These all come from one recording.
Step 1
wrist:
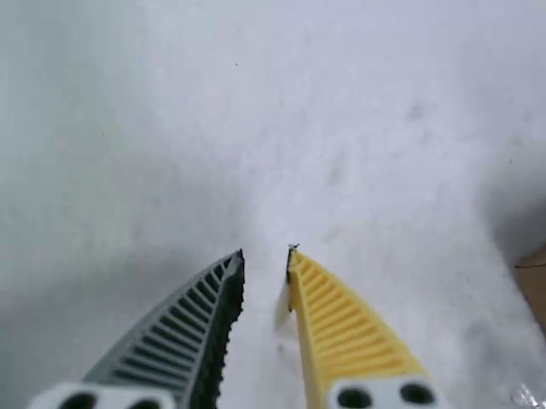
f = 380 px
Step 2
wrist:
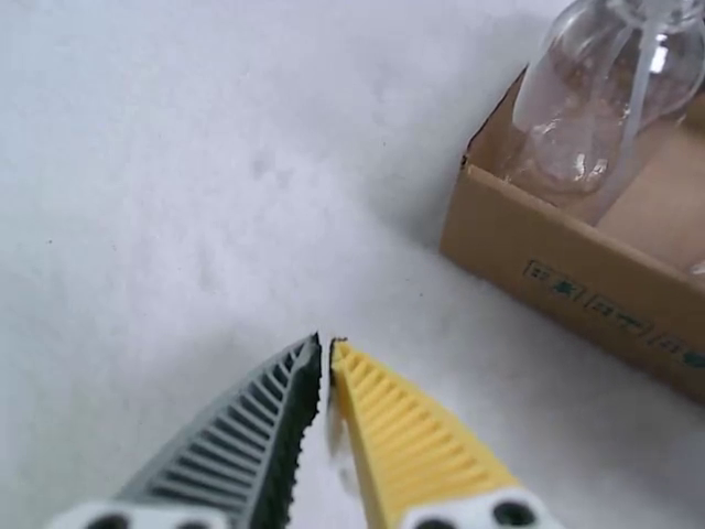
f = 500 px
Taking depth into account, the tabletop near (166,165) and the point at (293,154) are 0.06 metres apart.
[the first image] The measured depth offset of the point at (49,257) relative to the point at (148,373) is 0.07 metres.
